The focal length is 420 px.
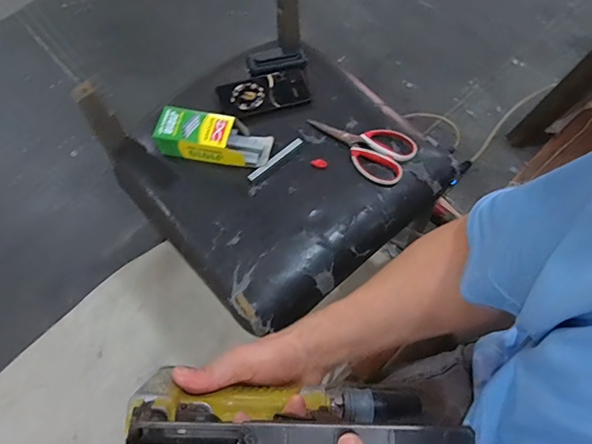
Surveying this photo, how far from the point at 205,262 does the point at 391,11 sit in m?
1.306

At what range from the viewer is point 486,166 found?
122.1 cm

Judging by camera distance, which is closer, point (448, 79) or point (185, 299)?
point (185, 299)

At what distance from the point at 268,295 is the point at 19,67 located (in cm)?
139.7

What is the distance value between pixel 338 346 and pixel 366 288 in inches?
2.54

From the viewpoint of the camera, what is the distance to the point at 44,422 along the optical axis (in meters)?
0.947

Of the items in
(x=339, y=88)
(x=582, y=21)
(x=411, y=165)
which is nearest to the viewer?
(x=411, y=165)

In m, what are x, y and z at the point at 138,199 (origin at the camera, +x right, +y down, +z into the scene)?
(-0.277, -0.040, 0.740)

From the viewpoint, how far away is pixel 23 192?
127.1 cm

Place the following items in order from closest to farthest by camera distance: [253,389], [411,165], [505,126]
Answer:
[253,389]
[411,165]
[505,126]

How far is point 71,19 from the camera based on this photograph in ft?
5.060

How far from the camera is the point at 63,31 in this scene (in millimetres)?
1510

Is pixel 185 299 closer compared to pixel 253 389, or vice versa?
pixel 253 389

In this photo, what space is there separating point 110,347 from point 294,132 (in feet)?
2.330

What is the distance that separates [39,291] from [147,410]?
100.8cm

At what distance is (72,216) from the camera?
1225mm

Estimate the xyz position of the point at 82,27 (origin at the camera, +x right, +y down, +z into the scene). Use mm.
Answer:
(-786, -717, 1543)

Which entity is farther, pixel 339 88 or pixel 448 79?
pixel 448 79

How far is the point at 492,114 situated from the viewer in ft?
4.260

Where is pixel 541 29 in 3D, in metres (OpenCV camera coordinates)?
(0.821, -0.644, 1.403)

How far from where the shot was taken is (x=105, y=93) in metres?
1.359

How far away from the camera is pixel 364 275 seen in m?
1.105

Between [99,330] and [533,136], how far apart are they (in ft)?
4.245
